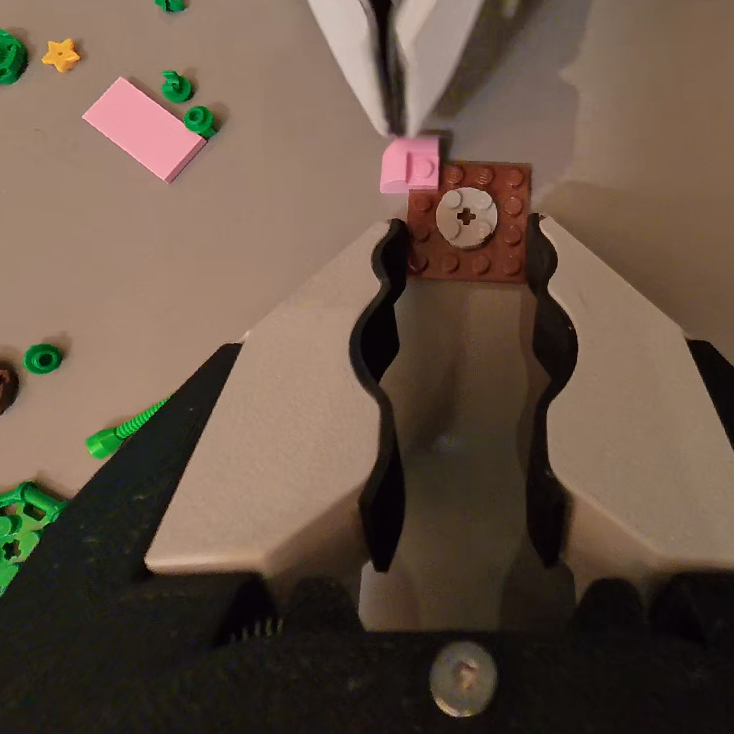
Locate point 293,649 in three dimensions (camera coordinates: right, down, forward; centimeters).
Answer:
(-0.6, 2.5, 5.8)

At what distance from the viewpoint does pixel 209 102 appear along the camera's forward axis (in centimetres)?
16.5

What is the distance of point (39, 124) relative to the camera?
175 mm

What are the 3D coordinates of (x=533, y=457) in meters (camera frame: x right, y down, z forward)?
(0.024, 0.012, 0.079)

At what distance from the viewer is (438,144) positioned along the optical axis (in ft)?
0.485

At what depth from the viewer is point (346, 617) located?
6.3 cm

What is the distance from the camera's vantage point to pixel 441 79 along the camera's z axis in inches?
4.62

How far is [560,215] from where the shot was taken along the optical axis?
0.142 m

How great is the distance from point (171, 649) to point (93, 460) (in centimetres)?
11.0

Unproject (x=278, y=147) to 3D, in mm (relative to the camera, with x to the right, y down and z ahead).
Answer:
(-24, -63, 160)

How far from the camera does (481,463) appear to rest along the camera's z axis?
0.143 m

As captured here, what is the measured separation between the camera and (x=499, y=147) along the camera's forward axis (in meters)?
0.147

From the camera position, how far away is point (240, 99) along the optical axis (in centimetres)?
16.4
